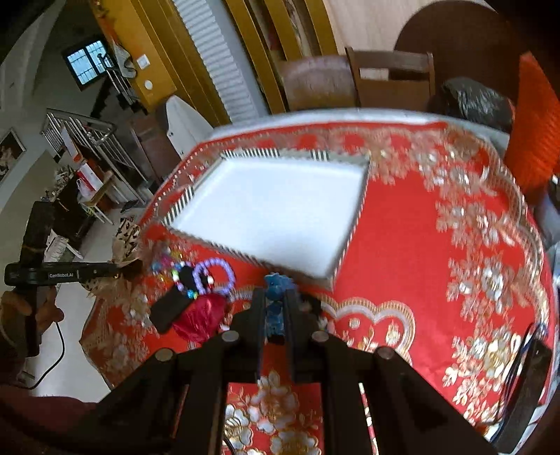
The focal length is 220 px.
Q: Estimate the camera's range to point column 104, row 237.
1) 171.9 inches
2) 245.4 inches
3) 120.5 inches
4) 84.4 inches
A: 4) 84.4 inches
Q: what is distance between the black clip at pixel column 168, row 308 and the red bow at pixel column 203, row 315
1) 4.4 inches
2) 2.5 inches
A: 2) 2.5 inches
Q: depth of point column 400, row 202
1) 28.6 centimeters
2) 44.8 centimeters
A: 1) 28.6 centimeters
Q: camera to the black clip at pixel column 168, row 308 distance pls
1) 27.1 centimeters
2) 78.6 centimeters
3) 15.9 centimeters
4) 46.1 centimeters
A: 1) 27.1 centimeters
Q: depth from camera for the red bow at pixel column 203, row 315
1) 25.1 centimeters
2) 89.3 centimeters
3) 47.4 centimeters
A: 1) 25.1 centimeters
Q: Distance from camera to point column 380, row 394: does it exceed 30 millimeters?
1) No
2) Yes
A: 2) Yes
